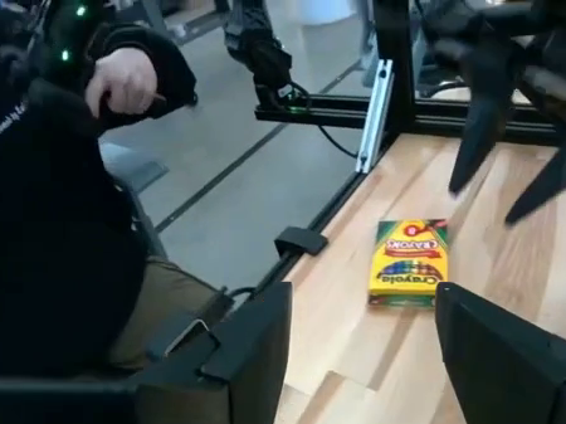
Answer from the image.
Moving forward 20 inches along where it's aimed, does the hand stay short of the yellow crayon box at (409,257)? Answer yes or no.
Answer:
No.
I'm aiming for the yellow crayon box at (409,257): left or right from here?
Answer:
right
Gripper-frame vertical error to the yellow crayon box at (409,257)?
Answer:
4.3 inches down.
